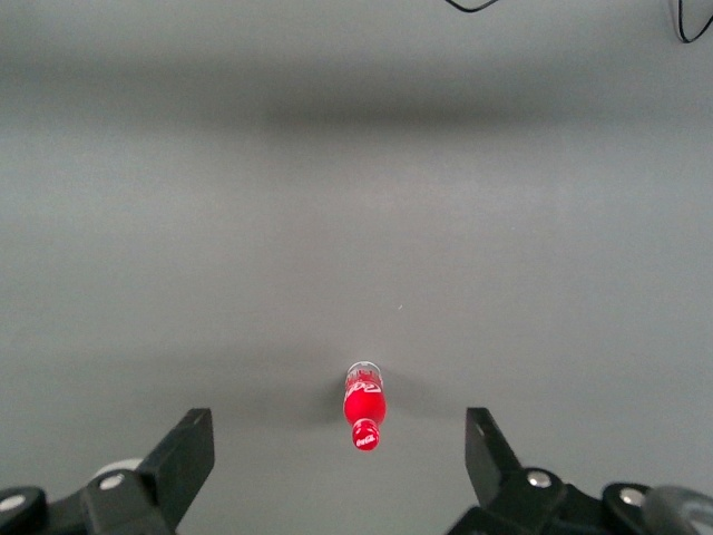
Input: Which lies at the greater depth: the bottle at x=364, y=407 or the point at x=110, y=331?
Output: the point at x=110, y=331
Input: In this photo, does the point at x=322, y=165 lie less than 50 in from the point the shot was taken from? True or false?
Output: true
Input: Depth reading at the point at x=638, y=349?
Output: 25.0 in
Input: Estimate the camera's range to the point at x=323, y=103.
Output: 23.7 in
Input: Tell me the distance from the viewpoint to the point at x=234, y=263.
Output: 24.4 in
